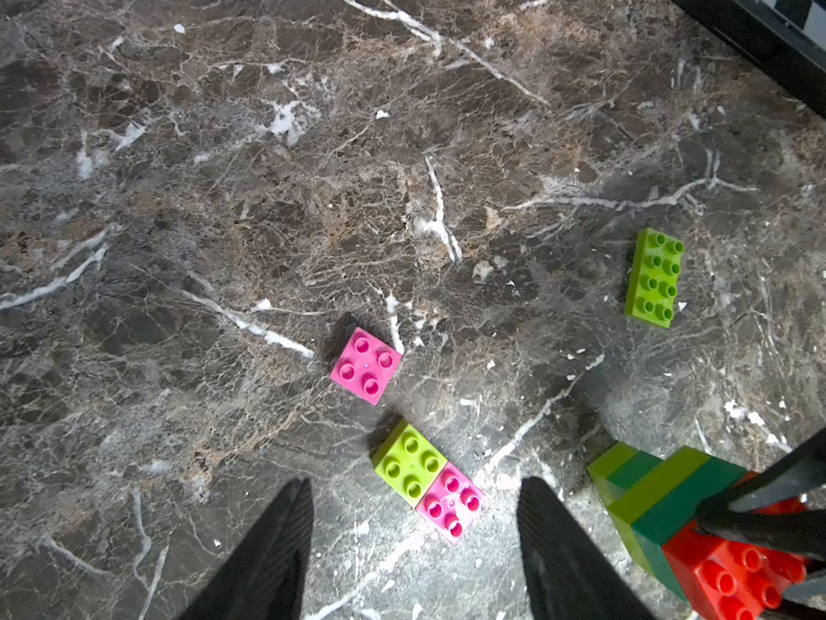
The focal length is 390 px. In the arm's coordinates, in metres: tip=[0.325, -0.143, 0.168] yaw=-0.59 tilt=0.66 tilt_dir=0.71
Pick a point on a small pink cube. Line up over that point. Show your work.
Small pink cube: pixel (366, 367)
Spot straight below the gripper: (359, 404)
Offset right in the image ≈ 0.002 m
Offset up in the image ≈ 0.022 m
Image right, in the arm's axes = (cos(yaw), sin(yaw)) = (cos(-0.59), sin(-0.59)) = (0.831, -0.556)
Image up, in the arm's axes = (-sin(yaw), cos(yaw)) = (0.556, 0.831)
Move = offset right * image right + offset up * image up = 0.002 * (0.831, -0.556) + 0.022 * (0.556, 0.831) = (0.014, 0.017) m
New position = tip + move = (0.325, -0.143) + (0.014, 0.017) = (0.339, -0.126) m
Length of the move = sqrt(0.014^2 + 0.017^2) = 0.022 m
Lined up to begin with (within 0.02 m)? 0.022 >= 0.02, so no
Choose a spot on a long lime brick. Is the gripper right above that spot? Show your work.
Long lime brick: pixel (679, 466)
Spot straight below the gripper: (359, 404)
Offset right in the image ≈ 0.180 m
Offset up in the image ≈ -0.032 m
Image right, in the arm's axes = (cos(yaw), sin(yaw)) = (cos(-0.59), sin(-0.59)) = (0.831, -0.556)
Image up, in the arm's axes = (-sin(yaw), cos(yaw)) = (0.556, 0.831)
Move = offset right * image right + offset up * image up = 0.180 * (0.831, -0.556) + (-0.032) * (0.556, 0.831) = (0.132, -0.127) m
New position = tip + move = (0.325, -0.143) + (0.132, -0.127) = (0.457, -0.270) m
Length of the move = sqrt(0.132^2 + (-0.127)^2) = 0.183 m
Lined up (within 0.02 m)? 0.183 >= 0.02, so no
